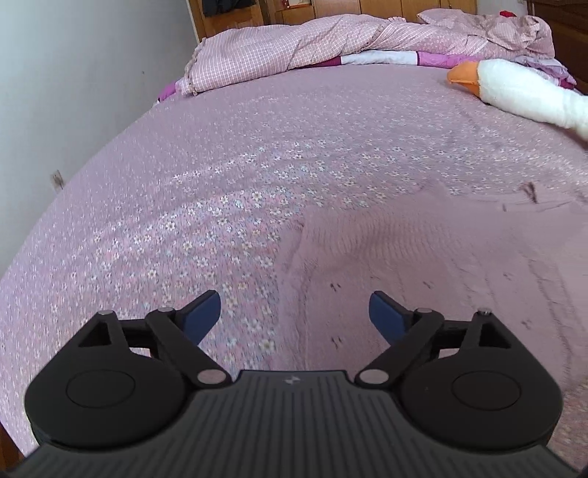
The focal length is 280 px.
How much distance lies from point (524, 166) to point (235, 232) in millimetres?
414

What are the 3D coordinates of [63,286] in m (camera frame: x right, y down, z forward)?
(-0.306, 0.074, 0.261)

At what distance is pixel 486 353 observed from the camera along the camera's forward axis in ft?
0.191

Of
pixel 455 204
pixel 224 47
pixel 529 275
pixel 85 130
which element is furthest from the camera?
pixel 85 130

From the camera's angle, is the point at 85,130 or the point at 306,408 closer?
the point at 306,408

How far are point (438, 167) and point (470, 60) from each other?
0.847 metres

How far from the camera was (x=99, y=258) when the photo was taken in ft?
0.952

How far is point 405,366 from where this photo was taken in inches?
2.45

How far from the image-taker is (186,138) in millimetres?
503

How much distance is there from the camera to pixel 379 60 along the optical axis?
0.800 meters

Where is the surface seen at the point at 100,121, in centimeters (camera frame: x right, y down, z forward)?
(-137.4, -77.4, 146.5)

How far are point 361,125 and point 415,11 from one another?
2.469 meters

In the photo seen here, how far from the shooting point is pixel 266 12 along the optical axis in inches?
89.46

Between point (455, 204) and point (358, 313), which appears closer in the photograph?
point (358, 313)

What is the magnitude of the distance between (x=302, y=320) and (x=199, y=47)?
130.2 cm

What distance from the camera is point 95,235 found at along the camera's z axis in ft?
1.063

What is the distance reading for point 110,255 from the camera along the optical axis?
289mm

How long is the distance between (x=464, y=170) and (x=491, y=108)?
1.040 ft

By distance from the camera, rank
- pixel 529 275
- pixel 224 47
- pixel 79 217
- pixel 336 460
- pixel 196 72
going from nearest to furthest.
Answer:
1. pixel 336 460
2. pixel 529 275
3. pixel 79 217
4. pixel 196 72
5. pixel 224 47

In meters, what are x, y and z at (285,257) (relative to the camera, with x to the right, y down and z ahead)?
(-0.009, 0.024, 0.246)

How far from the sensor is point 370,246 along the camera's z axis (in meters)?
0.241

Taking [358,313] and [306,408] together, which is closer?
[306,408]

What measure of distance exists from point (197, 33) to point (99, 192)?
3.257m
